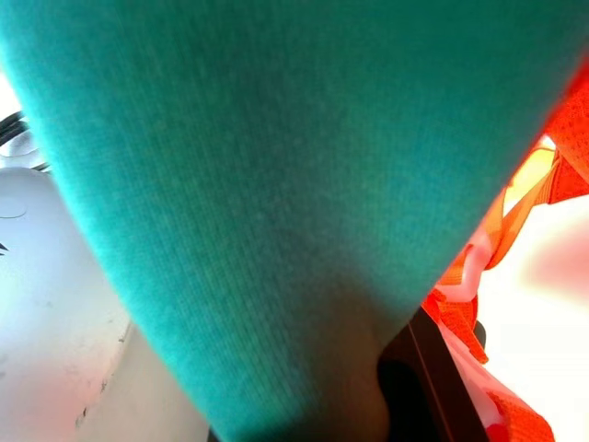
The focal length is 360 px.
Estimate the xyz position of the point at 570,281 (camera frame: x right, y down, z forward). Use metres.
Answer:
(0.195, 0.042, 0.250)

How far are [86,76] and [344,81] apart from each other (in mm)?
32

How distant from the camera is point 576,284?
0.25 m

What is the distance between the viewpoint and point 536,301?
0.26 metres

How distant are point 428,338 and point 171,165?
53 mm

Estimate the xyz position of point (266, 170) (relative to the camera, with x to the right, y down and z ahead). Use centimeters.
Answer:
(-0.3, -0.7, 4.9)

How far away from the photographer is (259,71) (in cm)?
4.5

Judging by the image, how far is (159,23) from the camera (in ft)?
0.14

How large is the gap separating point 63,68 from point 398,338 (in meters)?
0.06

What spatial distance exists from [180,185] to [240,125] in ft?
0.04

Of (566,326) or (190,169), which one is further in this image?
(566,326)

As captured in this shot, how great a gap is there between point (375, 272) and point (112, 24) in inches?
1.89

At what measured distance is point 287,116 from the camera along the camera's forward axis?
0.05 meters

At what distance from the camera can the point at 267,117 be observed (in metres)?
0.05

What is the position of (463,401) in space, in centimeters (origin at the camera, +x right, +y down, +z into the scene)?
(2.8, 2.9, 5.8)

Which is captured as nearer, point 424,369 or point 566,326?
point 424,369

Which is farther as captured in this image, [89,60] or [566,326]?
[566,326]

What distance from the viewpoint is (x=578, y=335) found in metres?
0.23

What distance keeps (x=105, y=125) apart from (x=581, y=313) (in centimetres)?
30.0

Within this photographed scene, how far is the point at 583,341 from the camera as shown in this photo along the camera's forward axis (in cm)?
23.1

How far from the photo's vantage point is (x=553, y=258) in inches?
10.36
